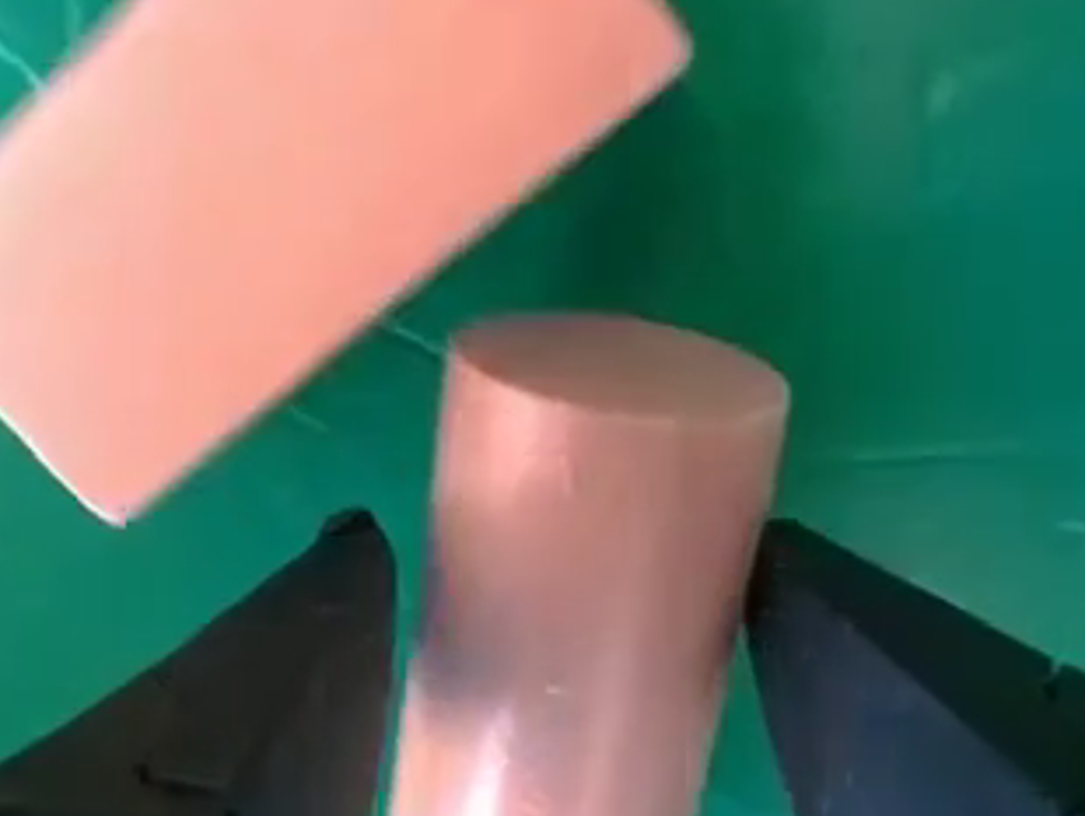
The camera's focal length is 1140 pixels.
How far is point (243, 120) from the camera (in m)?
0.074
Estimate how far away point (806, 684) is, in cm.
9.1
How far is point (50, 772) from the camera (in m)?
0.060
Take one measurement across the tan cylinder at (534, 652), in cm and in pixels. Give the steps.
True size ~ 2.5 cm
Edge pixels: (422, 637), (721, 677)
Size in the image = sqrt((721 - 422)**2 + (677 - 637)**2) = 302 px
